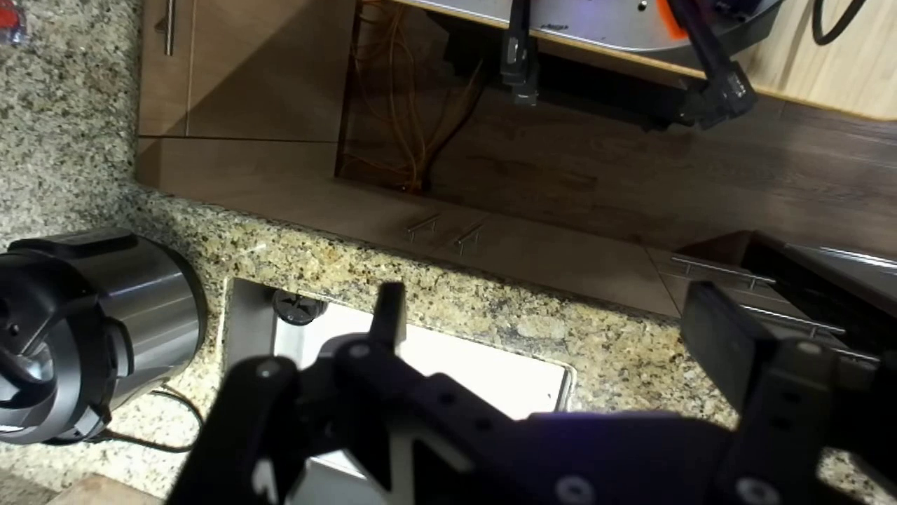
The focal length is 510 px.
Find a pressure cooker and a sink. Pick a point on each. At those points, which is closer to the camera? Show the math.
Pressure cooker: pixel (140, 301), depth ~ 64.9 cm
Sink: pixel (490, 364), depth ~ 79.2 cm
Comparison: 64.9 < 79.2
Closer to the camera: pressure cooker
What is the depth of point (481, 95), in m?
1.404
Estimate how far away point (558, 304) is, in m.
0.661
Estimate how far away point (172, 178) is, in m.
0.799
